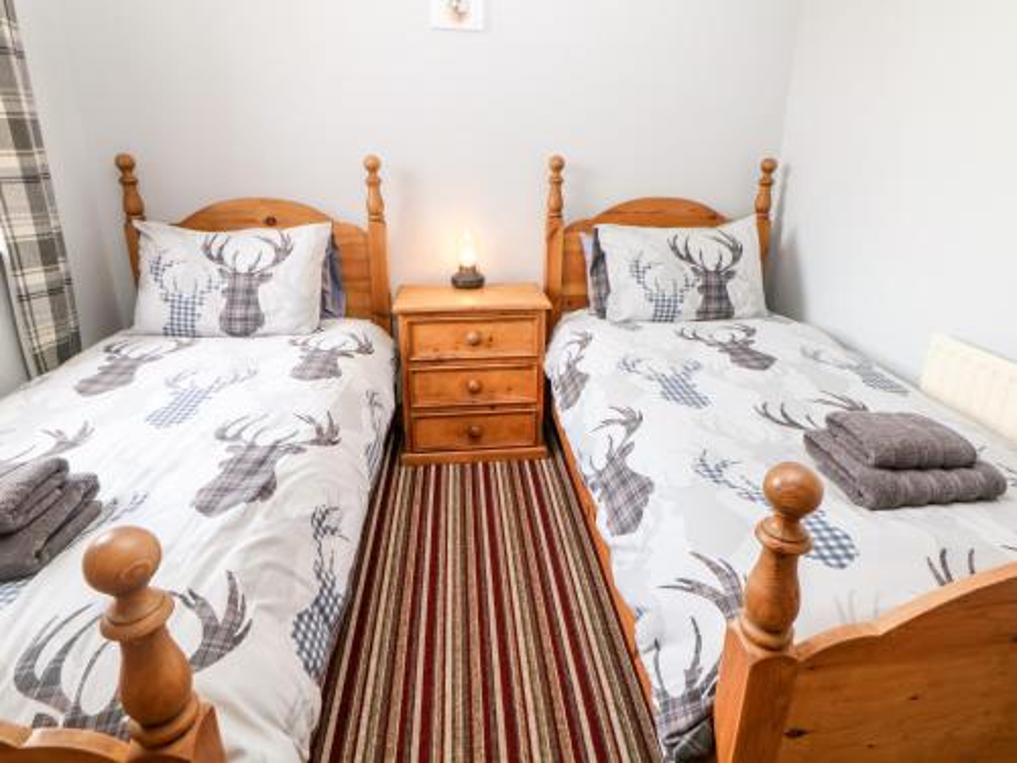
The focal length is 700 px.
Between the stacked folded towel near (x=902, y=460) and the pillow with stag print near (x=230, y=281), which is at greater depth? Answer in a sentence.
Of the stacked folded towel near (x=902, y=460) and the pillow with stag print near (x=230, y=281), the more distant from the viewpoint is the pillow with stag print.

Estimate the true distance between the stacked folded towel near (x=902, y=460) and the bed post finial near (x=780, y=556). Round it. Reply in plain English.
Straight-line distance, the stacked folded towel near (x=902, y=460) to the bed post finial near (x=780, y=556): 2 feet.

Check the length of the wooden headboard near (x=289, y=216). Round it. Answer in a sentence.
The longest side of the wooden headboard near (x=289, y=216) is approximately 3 feet.

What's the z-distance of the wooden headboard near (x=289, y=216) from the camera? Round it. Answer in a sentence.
The z-distance from the camera to the wooden headboard near (x=289, y=216) is 8 feet.

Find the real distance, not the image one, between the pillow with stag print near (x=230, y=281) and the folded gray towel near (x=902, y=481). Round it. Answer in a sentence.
The actual distance between the pillow with stag print near (x=230, y=281) and the folded gray towel near (x=902, y=481) is close to 6 feet.

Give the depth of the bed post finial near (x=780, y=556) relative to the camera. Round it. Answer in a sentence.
Measured from the camera, the bed post finial near (x=780, y=556) is 3 feet away.

